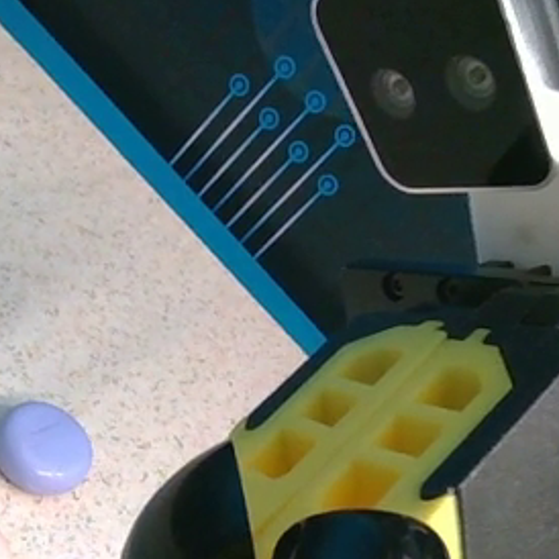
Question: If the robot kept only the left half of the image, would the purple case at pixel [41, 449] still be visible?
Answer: yes

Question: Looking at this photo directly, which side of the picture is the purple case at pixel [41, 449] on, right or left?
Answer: left

